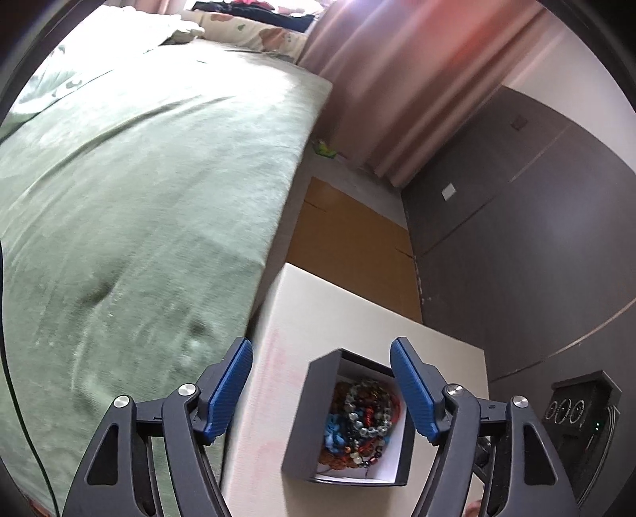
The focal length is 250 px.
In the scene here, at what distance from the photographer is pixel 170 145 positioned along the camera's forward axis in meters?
0.295

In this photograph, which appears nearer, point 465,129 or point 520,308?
point 520,308

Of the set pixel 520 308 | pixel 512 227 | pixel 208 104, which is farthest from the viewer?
pixel 512 227

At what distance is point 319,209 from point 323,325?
0.915m

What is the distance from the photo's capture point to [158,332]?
180mm

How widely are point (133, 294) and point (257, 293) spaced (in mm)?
137

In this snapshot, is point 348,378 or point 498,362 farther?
point 498,362

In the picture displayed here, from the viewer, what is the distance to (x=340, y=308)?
29.7 cm

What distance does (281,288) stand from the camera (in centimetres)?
27.0

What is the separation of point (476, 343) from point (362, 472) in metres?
0.763

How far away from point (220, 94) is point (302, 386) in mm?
657

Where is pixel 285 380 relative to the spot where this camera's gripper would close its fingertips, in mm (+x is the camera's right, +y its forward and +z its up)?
(-33, 87, -65)

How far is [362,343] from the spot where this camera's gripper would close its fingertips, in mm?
171

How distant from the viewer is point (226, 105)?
43.7 cm

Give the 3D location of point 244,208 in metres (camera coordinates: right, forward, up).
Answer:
(-0.101, 0.306, 0.090)

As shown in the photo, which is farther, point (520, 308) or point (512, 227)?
point (512, 227)

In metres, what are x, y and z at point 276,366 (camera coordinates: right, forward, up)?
(-0.042, 0.220, -0.086)

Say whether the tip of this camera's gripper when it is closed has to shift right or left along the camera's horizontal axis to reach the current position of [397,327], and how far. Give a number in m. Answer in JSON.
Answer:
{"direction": "right", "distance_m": 0.109}

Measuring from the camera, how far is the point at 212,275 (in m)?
0.236

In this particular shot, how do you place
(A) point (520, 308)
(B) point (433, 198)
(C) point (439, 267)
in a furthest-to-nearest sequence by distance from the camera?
(B) point (433, 198) → (C) point (439, 267) → (A) point (520, 308)

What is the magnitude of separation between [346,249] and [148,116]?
88.5 cm

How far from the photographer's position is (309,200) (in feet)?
3.650

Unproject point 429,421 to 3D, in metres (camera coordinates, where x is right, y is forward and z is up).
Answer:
(0.037, 0.067, -0.050)

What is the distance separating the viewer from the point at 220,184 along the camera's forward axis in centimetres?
30.6

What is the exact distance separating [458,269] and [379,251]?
0.387 metres

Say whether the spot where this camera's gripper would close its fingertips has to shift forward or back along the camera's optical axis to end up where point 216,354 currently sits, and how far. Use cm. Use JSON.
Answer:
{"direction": "forward", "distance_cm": 6.8}

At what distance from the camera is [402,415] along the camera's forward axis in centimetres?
21.2
